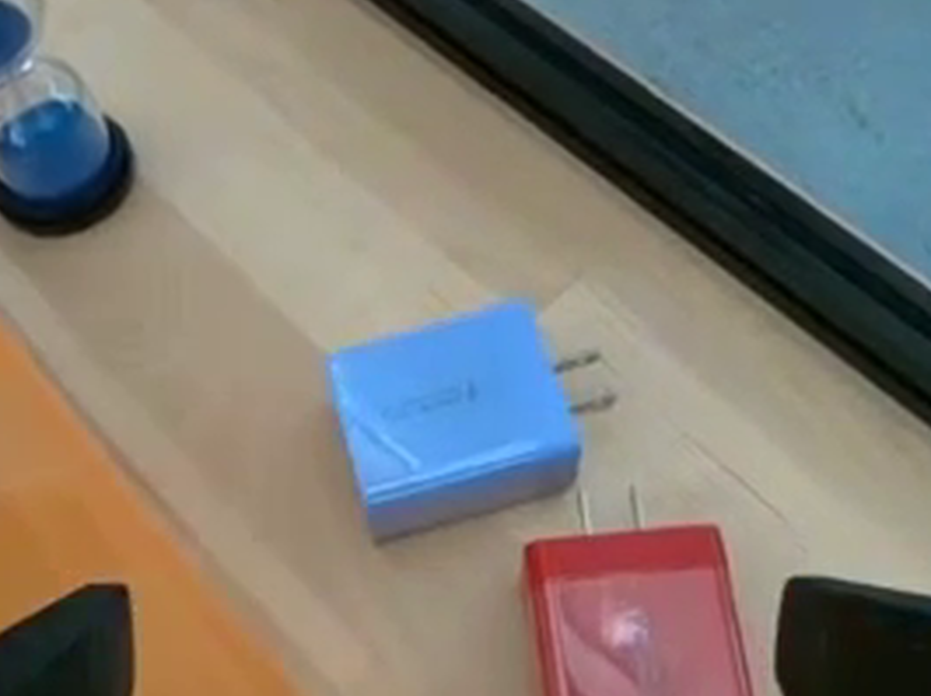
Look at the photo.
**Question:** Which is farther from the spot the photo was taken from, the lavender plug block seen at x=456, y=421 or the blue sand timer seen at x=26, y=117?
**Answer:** blue sand timer

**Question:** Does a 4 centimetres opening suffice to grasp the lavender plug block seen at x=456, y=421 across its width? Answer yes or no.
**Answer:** No

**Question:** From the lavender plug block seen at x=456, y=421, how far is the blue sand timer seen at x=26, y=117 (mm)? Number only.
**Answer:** 157

